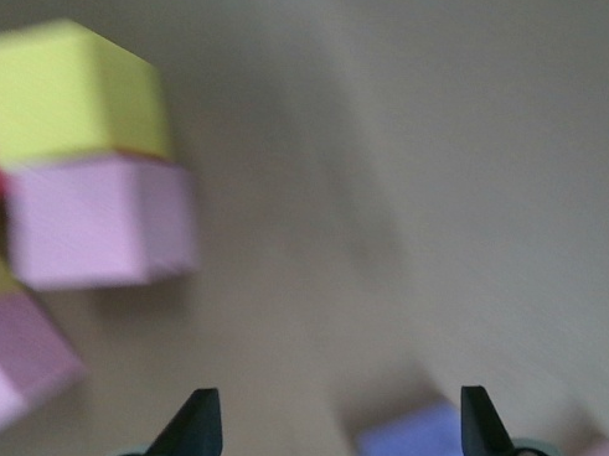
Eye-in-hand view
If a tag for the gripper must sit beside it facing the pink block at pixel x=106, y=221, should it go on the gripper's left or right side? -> left
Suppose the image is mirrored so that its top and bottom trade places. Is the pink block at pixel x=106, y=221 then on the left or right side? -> left
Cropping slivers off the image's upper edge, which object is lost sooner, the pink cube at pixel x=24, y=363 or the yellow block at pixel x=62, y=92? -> the yellow block
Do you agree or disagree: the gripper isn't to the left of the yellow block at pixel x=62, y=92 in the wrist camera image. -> agree
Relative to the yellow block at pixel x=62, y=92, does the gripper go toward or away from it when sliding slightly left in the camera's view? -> toward
